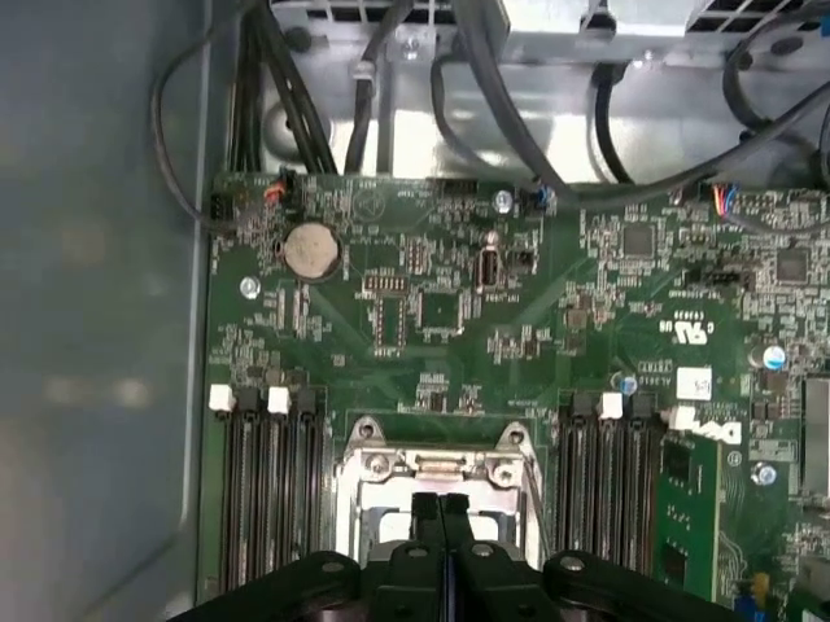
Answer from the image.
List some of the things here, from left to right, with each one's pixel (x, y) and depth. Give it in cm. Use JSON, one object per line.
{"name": "silver screw", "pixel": [249, 287], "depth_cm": 19.5}
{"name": "black cable", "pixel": [276, 52], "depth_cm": 20.2}
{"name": "black cable", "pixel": [372, 53], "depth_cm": 20.7}
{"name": "silver screw", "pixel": [376, 464], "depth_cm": 18.8}
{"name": "silver screw", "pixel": [410, 47], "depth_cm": 20.8}
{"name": "black cable", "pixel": [454, 143], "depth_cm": 21.0}
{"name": "black cable", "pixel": [484, 65], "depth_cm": 13.1}
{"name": "silver screw", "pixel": [502, 201], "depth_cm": 19.4}
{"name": "silver screw", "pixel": [571, 564], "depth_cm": 10.7}
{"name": "black memory slot", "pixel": [581, 458], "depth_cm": 18.9}
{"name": "black cable", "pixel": [604, 77], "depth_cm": 20.3}
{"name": "black memory slot", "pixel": [608, 504], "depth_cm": 18.9}
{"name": "black memory slot", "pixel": [636, 487], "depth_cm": 18.7}
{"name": "green daughter circuit board", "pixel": [645, 388], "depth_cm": 19.3}
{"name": "black cable", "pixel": [742, 110], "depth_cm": 18.2}
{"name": "silver screw", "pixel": [763, 473], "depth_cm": 18.9}

